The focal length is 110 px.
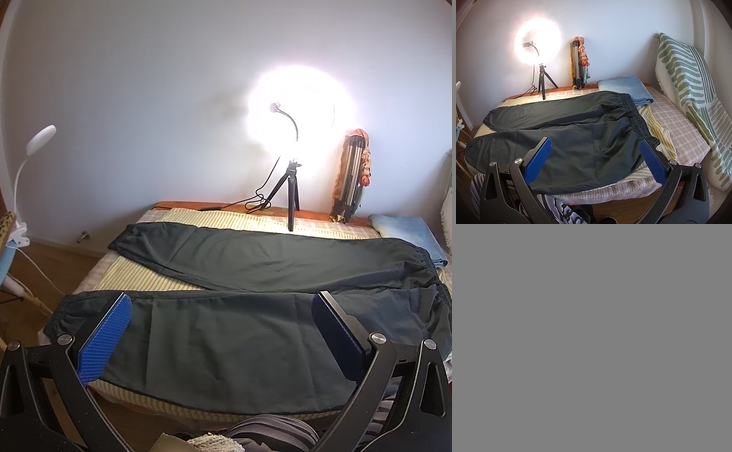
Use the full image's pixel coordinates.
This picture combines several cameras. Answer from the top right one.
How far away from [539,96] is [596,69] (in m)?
0.403

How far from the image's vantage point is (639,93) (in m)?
0.516

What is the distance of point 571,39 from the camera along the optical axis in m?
0.517

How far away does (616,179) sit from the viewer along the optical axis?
0.703 ft

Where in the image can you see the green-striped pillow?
(694,82)

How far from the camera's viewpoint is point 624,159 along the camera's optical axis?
0.806 ft

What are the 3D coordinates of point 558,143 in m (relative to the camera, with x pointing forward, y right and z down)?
(0.295, -0.108, 0.100)

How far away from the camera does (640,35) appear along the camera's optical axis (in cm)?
54.3

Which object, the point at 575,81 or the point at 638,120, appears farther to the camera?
the point at 575,81

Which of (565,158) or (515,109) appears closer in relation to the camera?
(565,158)

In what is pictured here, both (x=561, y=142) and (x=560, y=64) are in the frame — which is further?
(x=560, y=64)

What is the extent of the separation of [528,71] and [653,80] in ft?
3.138

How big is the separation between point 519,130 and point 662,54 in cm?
88.4

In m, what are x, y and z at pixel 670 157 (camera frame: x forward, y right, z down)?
(0.258, 0.253, 0.158)

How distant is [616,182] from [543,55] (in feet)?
2.320

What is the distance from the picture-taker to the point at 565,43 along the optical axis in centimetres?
52.8

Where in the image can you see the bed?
(685, 130)

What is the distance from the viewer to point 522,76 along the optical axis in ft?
1.930

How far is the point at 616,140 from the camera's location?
1.014ft
